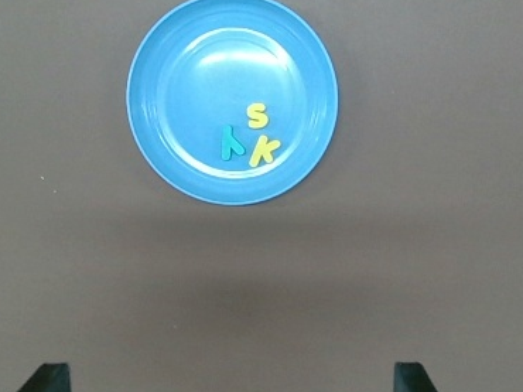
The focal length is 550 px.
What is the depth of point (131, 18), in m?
0.53
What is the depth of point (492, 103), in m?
0.53
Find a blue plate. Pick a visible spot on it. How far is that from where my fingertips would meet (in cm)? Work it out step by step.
Where the fingertips would meet: at (234, 375), depth ≈ 16.4 cm
Blue plate: at (164, 127), depth ≈ 52.9 cm
Forward = object depth - fingertip depth = 52.9 - 16.4 = 36.5 cm
Right of the fingertips ≈ -9.0 cm
Down from the fingertips ≈ -10.0 cm
Total distance = √(forward² + right² + down²) = √(36.5² + (-9.0)² + (-10.0)²) = 38.9 cm
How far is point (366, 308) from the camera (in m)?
0.56
